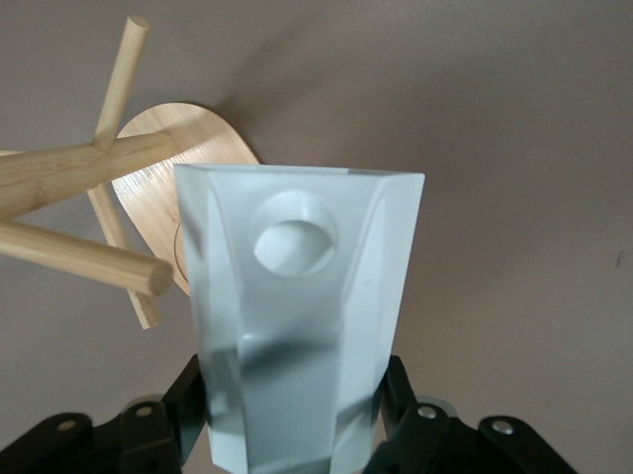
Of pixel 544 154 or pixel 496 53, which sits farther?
pixel 544 154

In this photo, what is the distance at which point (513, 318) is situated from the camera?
44.1 centimetres

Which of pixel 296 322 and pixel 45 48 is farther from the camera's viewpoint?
pixel 45 48

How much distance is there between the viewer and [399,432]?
102 mm

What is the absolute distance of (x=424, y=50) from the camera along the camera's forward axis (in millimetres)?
343

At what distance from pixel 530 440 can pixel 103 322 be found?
0.420 m

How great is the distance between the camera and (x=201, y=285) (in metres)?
0.111

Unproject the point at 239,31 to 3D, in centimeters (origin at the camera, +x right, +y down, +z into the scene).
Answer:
(-6.8, -18.1, 32.7)

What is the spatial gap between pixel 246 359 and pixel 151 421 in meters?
0.031

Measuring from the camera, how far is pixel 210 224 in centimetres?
10.2

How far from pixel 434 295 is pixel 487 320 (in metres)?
0.074

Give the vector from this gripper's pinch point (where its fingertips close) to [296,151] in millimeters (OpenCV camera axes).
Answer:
(-12, -147, 198)

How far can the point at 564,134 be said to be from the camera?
1.234 ft

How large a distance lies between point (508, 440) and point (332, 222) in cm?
7.3

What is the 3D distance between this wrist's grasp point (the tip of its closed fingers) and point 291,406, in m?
0.050

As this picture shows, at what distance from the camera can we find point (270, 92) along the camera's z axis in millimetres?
344

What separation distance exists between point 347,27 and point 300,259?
0.973 feet

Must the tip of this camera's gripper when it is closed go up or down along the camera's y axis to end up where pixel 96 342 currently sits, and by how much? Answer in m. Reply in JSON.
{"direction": "down", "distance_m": 0.047}

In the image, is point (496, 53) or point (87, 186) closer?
point (87, 186)

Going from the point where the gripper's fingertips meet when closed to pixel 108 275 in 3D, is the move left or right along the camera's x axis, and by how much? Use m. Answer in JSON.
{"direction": "left", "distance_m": 0.043}

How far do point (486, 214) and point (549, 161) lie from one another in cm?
8.0

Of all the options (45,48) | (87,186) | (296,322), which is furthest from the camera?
(45,48)

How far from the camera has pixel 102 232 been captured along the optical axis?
0.375m

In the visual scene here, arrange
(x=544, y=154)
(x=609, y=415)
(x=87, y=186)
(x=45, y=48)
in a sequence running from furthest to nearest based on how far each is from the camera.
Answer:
(x=609, y=415)
(x=544, y=154)
(x=45, y=48)
(x=87, y=186)

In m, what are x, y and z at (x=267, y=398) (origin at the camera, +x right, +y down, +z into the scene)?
(-0.016, 0.047, 0.114)

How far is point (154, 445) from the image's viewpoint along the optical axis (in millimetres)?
92

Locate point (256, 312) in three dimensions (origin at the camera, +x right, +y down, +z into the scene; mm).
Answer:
(-18, 20, 108)
